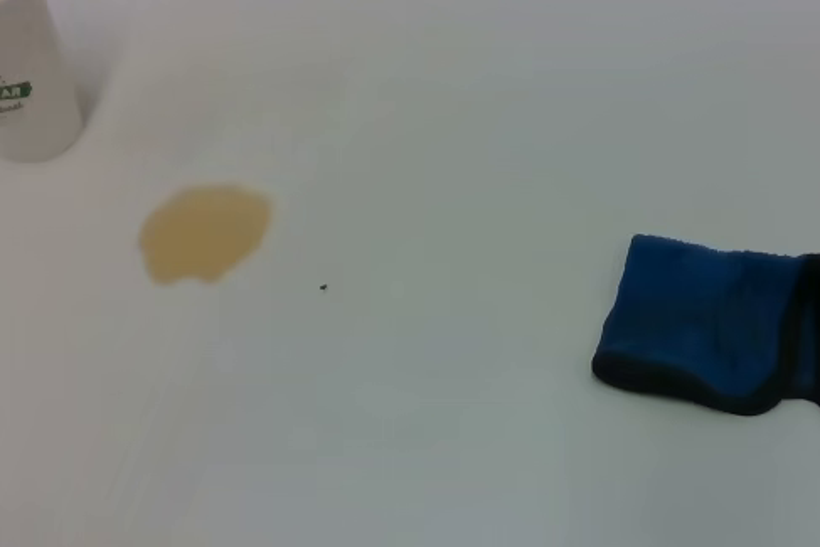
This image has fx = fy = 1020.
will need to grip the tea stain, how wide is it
Around 0.074 m
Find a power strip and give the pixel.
No power strip in view, so I can't say.
